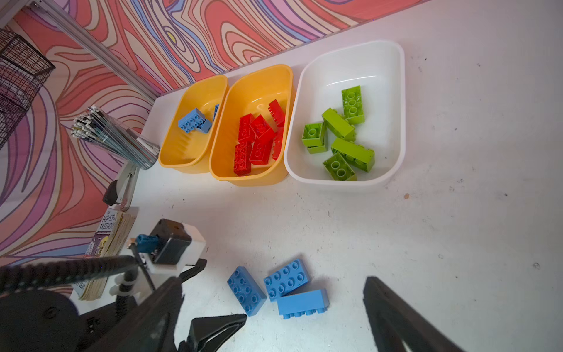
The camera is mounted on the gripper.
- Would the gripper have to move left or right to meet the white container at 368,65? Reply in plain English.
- Relative to my fingers, the white container at 368,65 is on my right.
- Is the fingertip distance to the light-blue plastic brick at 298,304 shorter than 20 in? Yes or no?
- Yes.
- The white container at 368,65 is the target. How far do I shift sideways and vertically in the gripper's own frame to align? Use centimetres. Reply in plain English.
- In the end effector's frame, pointing the fingers straight at the white container at 368,65 calls for a shift of 18.3 cm right and 9.2 cm up.
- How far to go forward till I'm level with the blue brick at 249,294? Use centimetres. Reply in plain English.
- The remaining forward travel before the fingers are even with the blue brick at 249,294 is 13.3 cm.
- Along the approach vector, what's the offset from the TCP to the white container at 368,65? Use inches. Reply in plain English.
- The remaining forward travel before the fingers are even with the white container at 368,65 is 13.5 in.
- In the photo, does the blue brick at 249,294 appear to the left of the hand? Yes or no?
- Yes.
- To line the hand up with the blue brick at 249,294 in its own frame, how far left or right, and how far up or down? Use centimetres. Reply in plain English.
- In the gripper's own frame, pointing the fingers straight at the blue brick at 249,294 calls for a shift of 3.0 cm left and 20.3 cm down.
